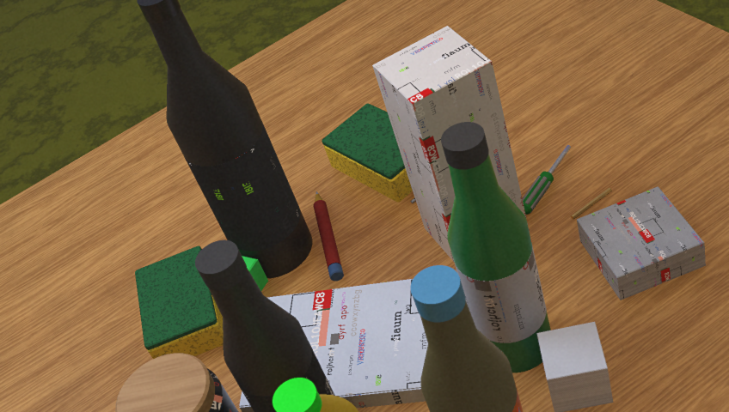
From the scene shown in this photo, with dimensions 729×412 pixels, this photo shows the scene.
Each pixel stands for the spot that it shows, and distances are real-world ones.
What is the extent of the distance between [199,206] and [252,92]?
0.631 feet

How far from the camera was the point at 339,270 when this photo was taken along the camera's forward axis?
3.048 feet

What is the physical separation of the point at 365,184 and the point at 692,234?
13.22 inches

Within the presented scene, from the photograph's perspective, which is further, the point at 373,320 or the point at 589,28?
the point at 589,28

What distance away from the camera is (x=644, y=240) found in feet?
2.74

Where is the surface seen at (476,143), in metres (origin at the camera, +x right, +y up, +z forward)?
(0.075, 0.042, 0.668)

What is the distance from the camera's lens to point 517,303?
2.474 ft

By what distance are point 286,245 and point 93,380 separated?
21.9cm

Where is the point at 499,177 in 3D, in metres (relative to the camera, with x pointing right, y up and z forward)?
(0.116, 0.025, 0.859)

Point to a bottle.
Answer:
[256,330]

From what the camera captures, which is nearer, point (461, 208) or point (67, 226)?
point (461, 208)

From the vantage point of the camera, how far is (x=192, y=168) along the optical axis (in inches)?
34.80

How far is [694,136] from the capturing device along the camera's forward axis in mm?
949

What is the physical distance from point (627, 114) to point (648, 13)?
0.17 m

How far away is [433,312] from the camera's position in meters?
0.58

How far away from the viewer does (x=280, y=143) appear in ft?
3.65

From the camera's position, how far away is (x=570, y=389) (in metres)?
0.75

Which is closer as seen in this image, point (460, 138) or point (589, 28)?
point (460, 138)
